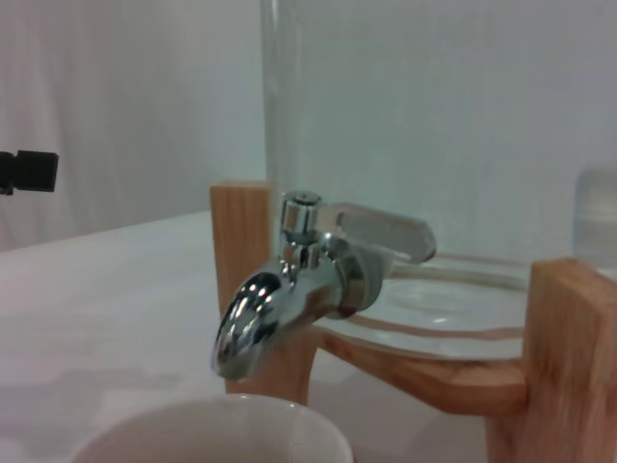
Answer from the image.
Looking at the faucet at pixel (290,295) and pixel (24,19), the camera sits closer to the faucet at pixel (290,295).
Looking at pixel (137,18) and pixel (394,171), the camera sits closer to pixel (394,171).
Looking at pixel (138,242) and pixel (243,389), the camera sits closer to pixel (243,389).
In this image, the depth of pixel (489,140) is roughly 199 mm.
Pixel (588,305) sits 182 mm from the camera.
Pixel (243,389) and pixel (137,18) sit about 610 mm from each other.
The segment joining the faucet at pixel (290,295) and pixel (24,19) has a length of 975 mm.
